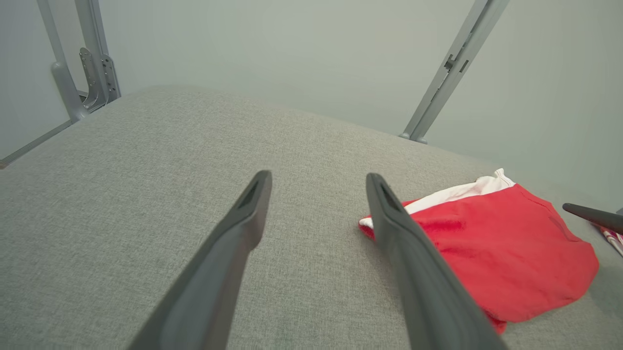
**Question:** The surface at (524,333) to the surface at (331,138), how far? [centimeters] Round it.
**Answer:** 30

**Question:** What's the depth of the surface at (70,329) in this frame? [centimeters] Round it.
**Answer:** 14

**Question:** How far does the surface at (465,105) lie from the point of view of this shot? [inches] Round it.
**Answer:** 27

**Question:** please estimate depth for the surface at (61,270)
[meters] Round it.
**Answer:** 0.16

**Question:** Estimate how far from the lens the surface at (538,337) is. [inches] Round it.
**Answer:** 8

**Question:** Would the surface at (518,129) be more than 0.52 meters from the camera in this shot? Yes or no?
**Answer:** yes

